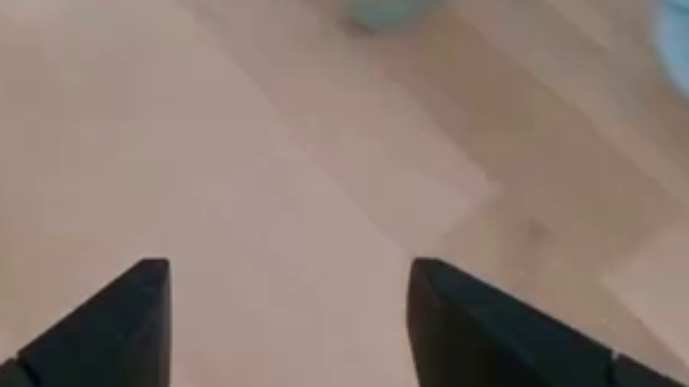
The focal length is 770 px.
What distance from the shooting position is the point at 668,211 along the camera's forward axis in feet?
1.014

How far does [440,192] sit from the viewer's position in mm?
311

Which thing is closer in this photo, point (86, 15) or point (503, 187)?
point (503, 187)

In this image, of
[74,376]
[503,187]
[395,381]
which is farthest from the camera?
[503,187]

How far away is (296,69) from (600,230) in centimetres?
13.9

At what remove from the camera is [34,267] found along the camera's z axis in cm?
29.2

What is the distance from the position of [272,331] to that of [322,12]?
15.2 cm

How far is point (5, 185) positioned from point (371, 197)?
153 mm

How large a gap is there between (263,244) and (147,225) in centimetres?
4.7

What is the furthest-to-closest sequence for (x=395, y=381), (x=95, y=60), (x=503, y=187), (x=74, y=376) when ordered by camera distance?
(x=95, y=60) > (x=503, y=187) > (x=395, y=381) > (x=74, y=376)

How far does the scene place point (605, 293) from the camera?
0.293 meters

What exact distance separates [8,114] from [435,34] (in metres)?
0.194

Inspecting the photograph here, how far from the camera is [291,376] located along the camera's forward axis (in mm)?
275

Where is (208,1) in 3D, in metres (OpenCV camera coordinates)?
(-0.065, -0.091, 0.357)

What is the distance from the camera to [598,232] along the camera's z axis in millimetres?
304

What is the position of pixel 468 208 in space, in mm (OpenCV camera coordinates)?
(46, 6, 308)

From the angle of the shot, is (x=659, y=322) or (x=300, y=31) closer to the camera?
(x=659, y=322)

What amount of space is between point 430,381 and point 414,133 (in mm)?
228

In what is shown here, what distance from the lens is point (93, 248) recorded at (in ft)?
0.972

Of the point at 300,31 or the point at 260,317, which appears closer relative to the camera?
the point at 260,317

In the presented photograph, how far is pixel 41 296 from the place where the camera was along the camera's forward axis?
0.286 metres

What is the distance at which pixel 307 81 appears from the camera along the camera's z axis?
336 mm

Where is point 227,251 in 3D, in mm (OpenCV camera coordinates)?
(-46, 22, 297)
